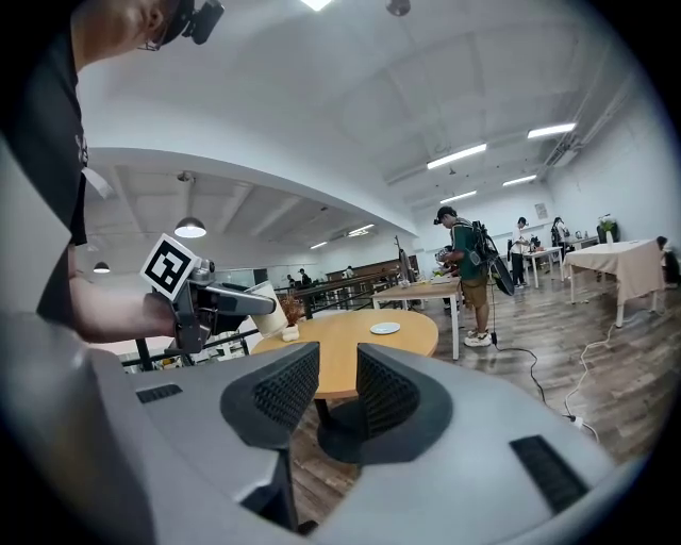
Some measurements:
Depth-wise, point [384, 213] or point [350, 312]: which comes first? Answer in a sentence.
Out of point [384, 213] and point [350, 312], closest to the camera is point [350, 312].
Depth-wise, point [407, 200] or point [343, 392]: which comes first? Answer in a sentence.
Out of point [407, 200] and point [343, 392], closest to the camera is point [343, 392].
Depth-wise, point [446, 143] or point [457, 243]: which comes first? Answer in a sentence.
Out of point [446, 143] and point [457, 243], closest to the camera is point [457, 243].
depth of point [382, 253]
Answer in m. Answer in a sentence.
The picture puts point [382, 253] at a depth of 6.23 meters.
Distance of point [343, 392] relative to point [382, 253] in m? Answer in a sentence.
Between point [382, 253] and point [343, 392], the distance is 6.17 meters.
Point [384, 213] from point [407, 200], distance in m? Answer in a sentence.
Measured in 3D, the distance from point [384, 213] to point [407, 200] is 2.76 meters.
